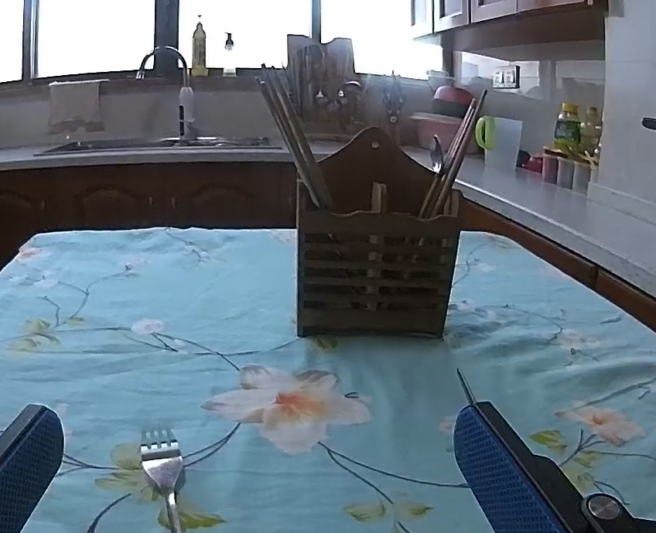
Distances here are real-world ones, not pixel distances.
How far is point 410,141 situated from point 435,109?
0.569 feet

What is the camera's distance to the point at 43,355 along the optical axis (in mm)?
347

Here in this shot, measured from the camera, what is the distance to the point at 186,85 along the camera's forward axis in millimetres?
1656

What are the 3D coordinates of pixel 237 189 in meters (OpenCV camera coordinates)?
(-0.272, -0.235, 1.416)

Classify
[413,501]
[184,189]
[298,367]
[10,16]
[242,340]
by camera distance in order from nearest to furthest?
1. [413,501]
2. [298,367]
3. [242,340]
4. [184,189]
5. [10,16]

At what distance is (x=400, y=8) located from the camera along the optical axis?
1.994 metres

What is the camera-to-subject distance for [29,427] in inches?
3.12

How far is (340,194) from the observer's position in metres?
0.456

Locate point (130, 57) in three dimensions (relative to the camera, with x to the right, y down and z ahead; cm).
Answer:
(-85.0, -94.0, 185.0)

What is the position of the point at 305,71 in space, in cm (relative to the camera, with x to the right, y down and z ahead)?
(-6.6, -72.8, 168.6)

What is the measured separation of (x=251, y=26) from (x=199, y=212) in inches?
40.65

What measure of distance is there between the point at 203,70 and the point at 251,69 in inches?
7.90

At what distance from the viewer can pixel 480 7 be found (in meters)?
1.332

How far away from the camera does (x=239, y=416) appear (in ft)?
1.020

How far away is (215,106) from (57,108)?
0.668m

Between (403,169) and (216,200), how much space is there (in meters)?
1.043

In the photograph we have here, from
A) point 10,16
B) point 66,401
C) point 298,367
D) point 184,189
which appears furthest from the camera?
point 10,16

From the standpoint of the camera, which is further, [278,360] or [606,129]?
[606,129]

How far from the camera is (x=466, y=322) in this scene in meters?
0.480

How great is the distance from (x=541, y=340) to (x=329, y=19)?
1954 mm

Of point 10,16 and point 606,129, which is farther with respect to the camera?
point 10,16

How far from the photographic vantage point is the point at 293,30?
1961 mm

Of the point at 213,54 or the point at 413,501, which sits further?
the point at 213,54
